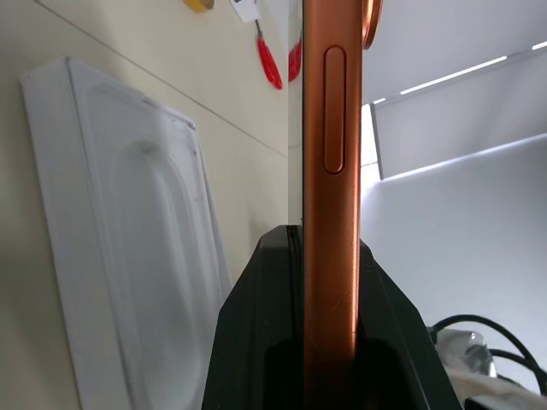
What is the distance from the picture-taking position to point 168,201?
0.192m

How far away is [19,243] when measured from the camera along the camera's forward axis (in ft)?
0.358

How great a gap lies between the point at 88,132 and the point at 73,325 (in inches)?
2.85

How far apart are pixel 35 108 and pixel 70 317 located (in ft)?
0.258

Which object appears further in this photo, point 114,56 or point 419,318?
point 114,56

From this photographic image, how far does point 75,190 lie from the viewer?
0.420 feet

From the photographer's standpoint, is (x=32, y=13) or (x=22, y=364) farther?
(x=32, y=13)

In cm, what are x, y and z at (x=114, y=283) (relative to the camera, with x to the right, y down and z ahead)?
(-6.3, 3.0, 13.1)

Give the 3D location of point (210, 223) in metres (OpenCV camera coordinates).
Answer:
(-0.040, 0.011, 0.214)

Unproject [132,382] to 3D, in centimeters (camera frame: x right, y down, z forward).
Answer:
(-5.3, 6.6, 12.5)

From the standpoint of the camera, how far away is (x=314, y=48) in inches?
2.31

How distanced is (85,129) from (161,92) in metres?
0.100

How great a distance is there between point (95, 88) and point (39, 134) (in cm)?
3.3

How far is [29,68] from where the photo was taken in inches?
5.05

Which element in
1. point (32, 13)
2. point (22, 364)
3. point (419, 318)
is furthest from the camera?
point (32, 13)

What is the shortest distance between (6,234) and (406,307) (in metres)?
0.119

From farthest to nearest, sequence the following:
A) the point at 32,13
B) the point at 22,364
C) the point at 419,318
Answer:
1. the point at 32,13
2. the point at 22,364
3. the point at 419,318

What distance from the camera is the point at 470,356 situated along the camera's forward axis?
24.4cm

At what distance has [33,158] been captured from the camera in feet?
0.396

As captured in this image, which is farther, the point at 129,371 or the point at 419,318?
the point at 129,371

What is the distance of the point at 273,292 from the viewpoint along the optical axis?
0.216 feet

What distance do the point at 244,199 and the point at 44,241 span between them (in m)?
0.203

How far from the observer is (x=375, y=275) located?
7.2 centimetres
